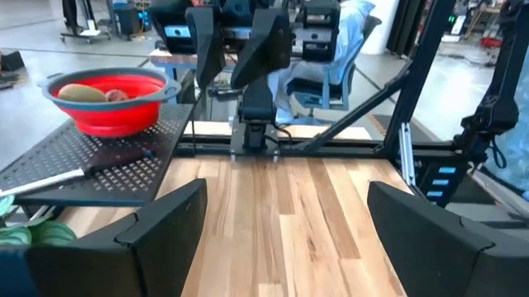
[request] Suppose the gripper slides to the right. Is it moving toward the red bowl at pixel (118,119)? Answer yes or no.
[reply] no
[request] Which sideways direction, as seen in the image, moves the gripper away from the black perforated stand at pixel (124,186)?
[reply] right
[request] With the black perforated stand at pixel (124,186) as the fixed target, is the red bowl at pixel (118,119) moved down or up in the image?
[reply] down
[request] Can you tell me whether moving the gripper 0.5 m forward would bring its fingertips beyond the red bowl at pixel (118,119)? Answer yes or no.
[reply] yes
